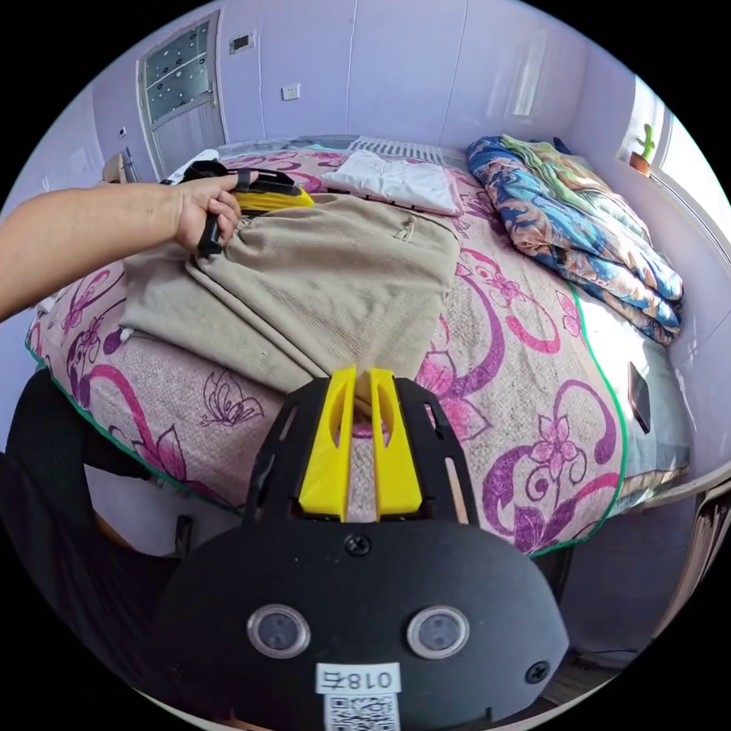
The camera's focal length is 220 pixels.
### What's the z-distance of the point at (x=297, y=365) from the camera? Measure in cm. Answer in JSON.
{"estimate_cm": 15.4}

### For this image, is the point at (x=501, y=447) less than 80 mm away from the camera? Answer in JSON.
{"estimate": false}

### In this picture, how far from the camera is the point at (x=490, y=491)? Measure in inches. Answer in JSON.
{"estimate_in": 5.4}

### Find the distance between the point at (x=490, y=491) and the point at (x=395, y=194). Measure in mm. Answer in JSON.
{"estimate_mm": 418}

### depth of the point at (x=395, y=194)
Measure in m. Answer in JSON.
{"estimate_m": 0.312}

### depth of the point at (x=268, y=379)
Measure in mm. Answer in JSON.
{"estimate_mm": 149}

